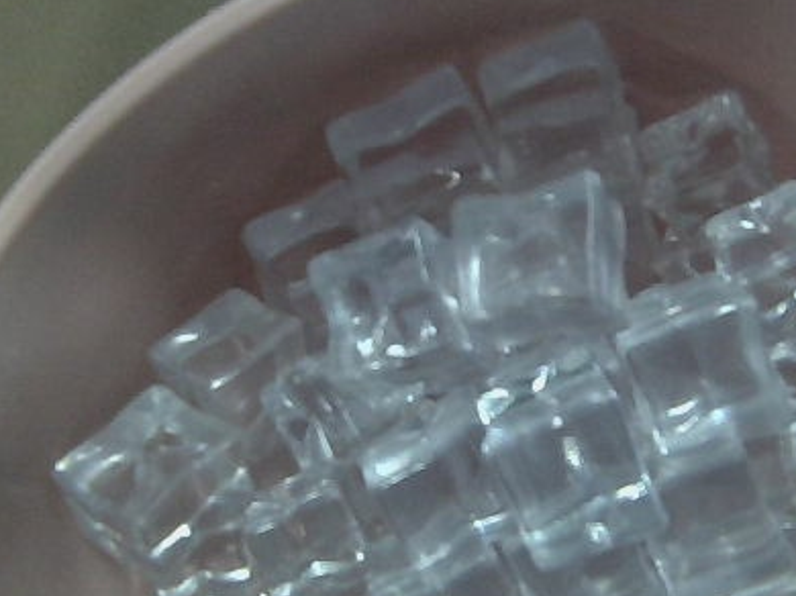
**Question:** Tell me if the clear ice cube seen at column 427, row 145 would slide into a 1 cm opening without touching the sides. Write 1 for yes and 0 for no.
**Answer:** 0

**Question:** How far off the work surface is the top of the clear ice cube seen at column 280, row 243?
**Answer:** 5.2 cm

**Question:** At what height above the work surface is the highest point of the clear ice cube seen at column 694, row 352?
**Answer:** 6.3 cm

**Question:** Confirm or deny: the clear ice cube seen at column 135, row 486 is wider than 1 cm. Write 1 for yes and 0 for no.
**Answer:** 1

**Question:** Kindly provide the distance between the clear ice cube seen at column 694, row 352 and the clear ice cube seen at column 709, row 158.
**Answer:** 3.3 cm

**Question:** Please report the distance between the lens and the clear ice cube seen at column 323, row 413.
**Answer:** 15.8 cm

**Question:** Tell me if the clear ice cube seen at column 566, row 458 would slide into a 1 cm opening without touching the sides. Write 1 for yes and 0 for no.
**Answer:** 0

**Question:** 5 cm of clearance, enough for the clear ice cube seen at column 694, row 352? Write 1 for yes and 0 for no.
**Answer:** 1

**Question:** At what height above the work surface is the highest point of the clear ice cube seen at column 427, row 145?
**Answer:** 6.0 cm

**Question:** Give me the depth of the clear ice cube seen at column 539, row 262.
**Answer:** 14.9 cm

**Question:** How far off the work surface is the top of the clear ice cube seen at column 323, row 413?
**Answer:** 6.2 cm

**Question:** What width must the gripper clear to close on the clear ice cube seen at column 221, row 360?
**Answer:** 1.9 cm

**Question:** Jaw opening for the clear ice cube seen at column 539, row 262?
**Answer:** 2.8 cm

